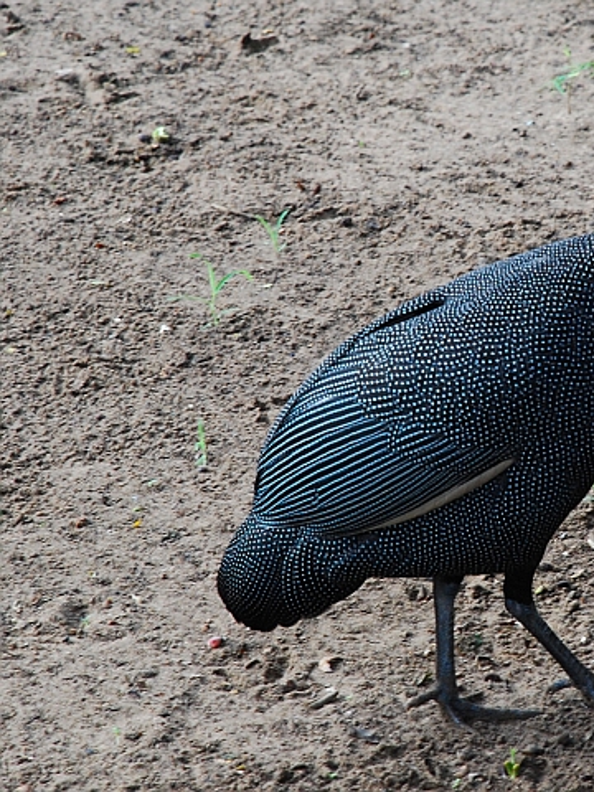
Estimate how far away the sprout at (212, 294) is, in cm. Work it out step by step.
Edge pixels: (191, 254), (250, 280)
Actual size ≈ 5.2 cm
Size in the image = √((250 - 191)² + (280 - 254)²) = 64 px
Focal length ≈ 6560 px
Distance from the camera = focal length × actual size / size in the image = 6560 × 5.2 / 64 = 533.0 cm
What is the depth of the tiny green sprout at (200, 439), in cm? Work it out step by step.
Edge pixels: (200, 417), (202, 467)
Actual size ≈ 3.9 cm
Size in the image = √((202 - 200)² + (467 - 417)²) = 50 px
Distance from the camera = focal length × actual size / size in the image = 6560 × 3.9 / 50 = 511.7 cm
